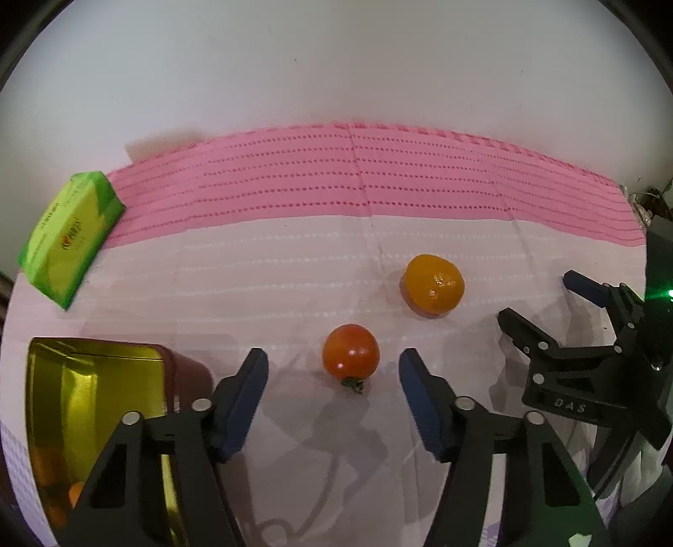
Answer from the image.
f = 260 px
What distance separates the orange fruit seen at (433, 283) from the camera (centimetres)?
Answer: 14.3 centimetres
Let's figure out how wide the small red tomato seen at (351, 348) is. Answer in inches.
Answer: 1.2 inches
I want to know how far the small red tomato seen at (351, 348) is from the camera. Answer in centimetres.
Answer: 12.7 centimetres
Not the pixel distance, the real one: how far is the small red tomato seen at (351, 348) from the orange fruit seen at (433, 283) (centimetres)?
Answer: 6.1 centimetres
